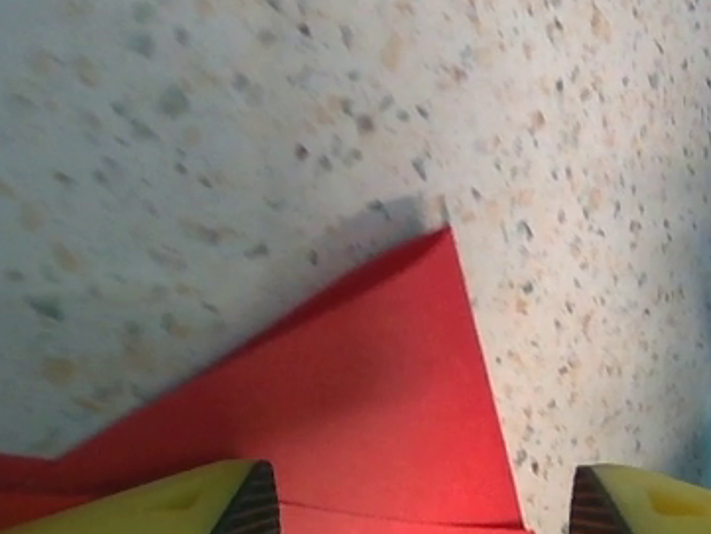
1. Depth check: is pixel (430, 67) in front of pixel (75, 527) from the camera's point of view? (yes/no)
No.
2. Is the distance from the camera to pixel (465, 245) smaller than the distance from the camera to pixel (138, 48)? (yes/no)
No.
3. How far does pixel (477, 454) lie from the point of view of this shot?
~13.3 centimeters.
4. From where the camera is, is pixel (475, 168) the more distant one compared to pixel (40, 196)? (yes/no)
Yes.
